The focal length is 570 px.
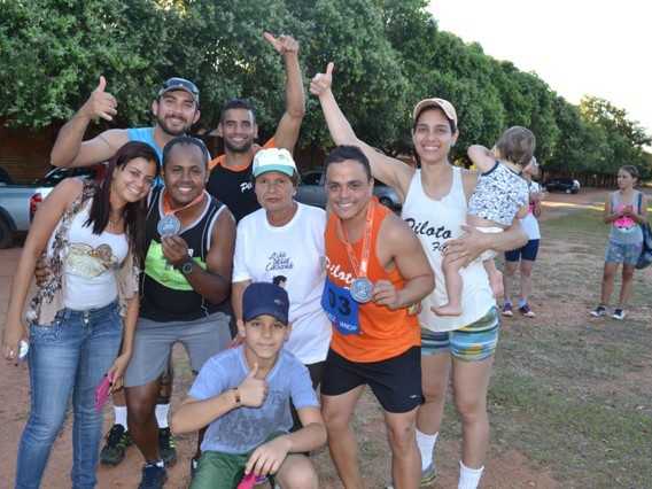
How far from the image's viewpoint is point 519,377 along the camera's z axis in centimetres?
583

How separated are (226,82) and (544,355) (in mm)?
11258

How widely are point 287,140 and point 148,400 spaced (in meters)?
1.95

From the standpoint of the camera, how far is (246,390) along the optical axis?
2573mm

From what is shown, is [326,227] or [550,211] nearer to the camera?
[326,227]

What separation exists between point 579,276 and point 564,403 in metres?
7.41

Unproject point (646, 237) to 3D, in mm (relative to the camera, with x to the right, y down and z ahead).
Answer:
(4546, -106, 8186)

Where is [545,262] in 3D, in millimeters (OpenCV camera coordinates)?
(5235, 423, 13698)

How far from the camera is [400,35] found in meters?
27.0

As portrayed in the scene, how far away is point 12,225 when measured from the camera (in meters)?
12.3

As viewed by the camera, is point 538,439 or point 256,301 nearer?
point 256,301

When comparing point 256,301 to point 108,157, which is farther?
point 108,157

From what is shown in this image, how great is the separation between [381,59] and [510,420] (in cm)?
1735

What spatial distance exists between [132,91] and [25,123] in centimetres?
243

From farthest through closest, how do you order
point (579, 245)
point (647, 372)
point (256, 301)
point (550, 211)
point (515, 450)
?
point (550, 211) > point (579, 245) > point (647, 372) > point (515, 450) > point (256, 301)

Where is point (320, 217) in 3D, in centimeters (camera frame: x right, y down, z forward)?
(-3, -16, 328)

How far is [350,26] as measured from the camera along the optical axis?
745 inches

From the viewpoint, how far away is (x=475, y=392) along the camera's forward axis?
3.19m

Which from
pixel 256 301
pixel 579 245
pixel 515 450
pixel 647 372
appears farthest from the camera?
pixel 579 245

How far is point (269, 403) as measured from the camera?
286 centimetres

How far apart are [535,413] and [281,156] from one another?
3.36 metres

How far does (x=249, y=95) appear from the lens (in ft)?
54.2

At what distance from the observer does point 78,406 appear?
312 cm
